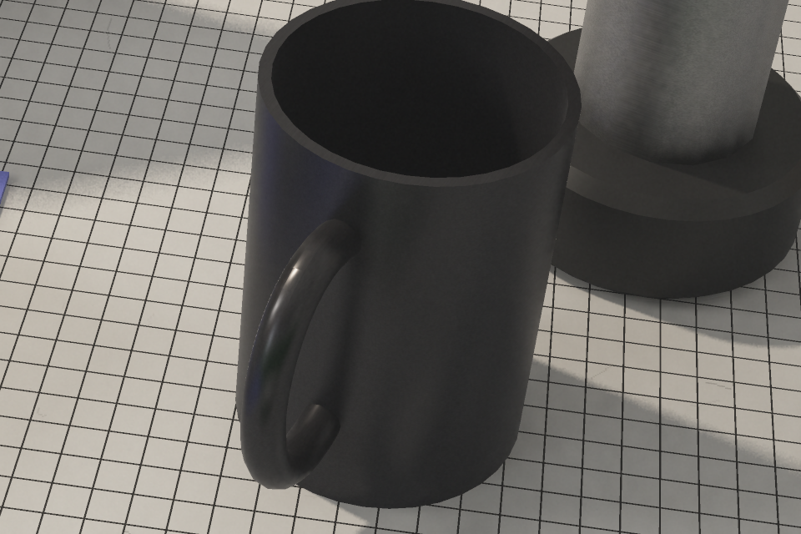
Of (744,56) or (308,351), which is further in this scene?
(744,56)

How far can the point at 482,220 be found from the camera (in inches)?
17.96

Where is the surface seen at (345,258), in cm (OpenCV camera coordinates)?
(-1.2, -0.2, 45.2)

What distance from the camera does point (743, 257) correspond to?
572 mm

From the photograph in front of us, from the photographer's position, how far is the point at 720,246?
565 millimetres

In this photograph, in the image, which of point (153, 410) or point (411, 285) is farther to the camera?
point (153, 410)

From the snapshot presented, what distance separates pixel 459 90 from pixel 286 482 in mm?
106

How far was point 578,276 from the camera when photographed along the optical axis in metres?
0.577

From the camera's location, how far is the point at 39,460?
1.681ft

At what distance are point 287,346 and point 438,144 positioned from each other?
0.101 m

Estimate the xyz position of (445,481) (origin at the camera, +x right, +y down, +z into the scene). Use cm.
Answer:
(1.1, 5.1, 51.0)

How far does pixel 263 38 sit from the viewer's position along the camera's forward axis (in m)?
0.654

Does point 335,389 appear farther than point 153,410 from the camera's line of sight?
No

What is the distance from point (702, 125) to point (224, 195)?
13.5 cm

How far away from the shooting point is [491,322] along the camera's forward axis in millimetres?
480

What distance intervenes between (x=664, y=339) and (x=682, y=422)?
1.23 inches

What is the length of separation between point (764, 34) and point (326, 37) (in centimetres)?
12.3

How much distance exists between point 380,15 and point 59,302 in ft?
0.399

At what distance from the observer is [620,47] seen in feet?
1.815

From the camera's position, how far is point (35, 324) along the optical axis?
1.797 feet

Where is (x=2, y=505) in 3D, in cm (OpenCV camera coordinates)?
(-9.4, 5.6, 50.0)
